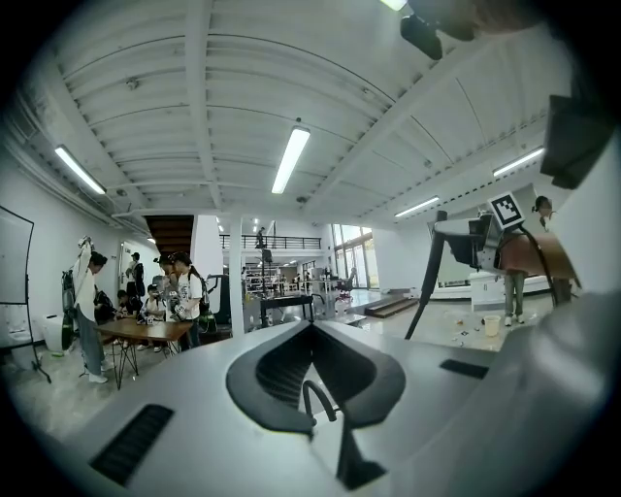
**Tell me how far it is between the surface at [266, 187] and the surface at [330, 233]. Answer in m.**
3.46 meters

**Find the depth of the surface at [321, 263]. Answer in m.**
5.57 meters

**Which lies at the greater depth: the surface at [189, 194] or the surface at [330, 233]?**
the surface at [330, 233]

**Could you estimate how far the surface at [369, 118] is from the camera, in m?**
1.29 meters

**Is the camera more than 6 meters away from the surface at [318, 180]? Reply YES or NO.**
NO

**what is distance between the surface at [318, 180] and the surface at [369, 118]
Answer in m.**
1.34 meters

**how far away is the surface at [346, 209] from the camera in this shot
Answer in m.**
3.74 meters

